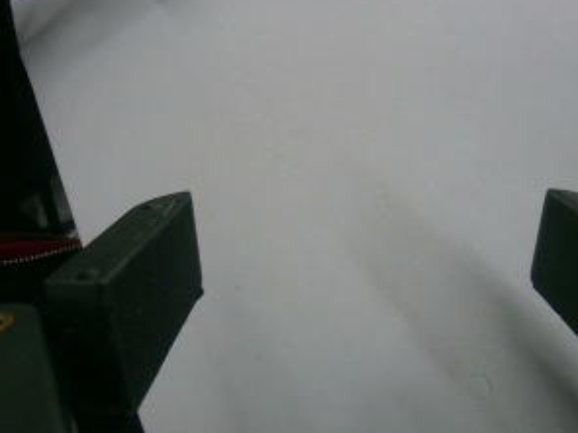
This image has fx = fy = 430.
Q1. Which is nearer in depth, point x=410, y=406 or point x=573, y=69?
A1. Looks like point x=410, y=406.

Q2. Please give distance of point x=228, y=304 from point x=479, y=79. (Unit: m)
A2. roughly 0.131 meters

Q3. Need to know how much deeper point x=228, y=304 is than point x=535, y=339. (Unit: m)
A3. Around 0.056 meters deeper.

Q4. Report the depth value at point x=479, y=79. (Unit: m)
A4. I'd estimate 0.161 meters.

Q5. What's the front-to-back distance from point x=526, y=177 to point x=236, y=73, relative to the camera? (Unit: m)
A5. Looks like 0.106 meters.

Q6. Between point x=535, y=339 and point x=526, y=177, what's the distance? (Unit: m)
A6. roughly 0.054 meters

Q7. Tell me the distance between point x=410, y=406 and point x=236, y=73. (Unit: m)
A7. About 0.191 meters.

